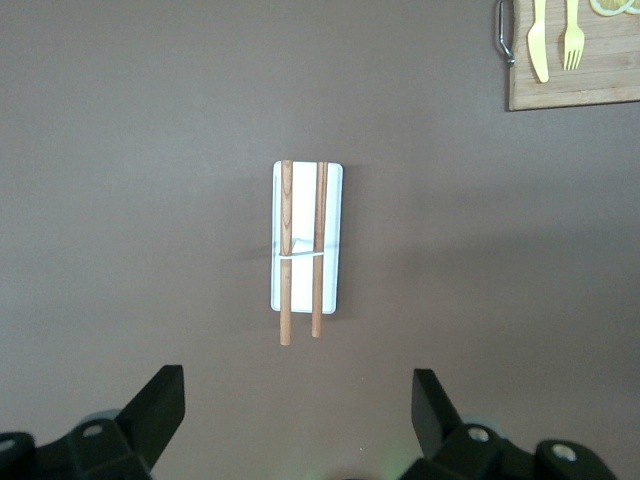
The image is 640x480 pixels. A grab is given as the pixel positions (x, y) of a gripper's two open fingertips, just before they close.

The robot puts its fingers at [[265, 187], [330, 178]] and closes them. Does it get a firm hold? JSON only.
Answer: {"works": false, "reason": "off_balance"}

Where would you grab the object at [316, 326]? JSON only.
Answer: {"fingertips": [[302, 241], [306, 263]]}

